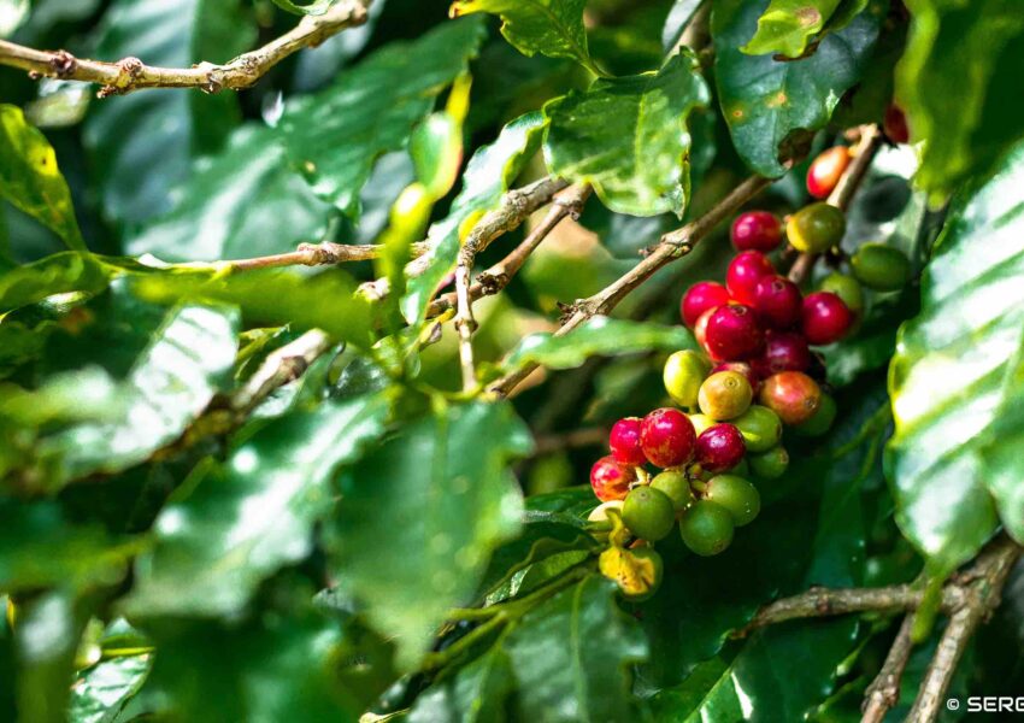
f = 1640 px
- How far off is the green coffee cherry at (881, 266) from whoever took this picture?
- Approximately 0.432 meters
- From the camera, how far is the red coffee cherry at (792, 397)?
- Approximately 0.400 meters
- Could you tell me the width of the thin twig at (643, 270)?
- Approximately 0.004 meters
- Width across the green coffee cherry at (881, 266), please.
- Approximately 0.012 meters
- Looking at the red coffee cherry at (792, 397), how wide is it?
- Approximately 0.013 meters
